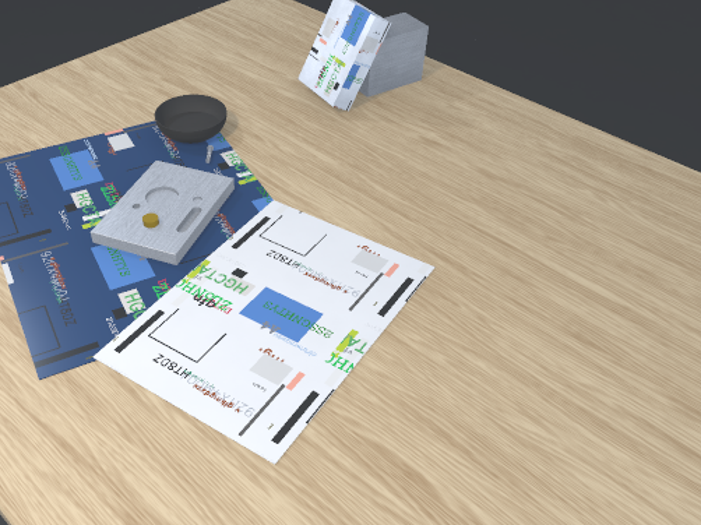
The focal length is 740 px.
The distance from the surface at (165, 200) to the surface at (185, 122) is 17.9 cm.
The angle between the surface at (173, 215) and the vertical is 89°.
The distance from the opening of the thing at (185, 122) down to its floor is 2.1 cm.
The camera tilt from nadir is 49°.
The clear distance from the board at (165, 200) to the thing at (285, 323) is 1.9 cm.
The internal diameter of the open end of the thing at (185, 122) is 9.1 cm.
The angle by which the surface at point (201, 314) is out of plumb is 90°.
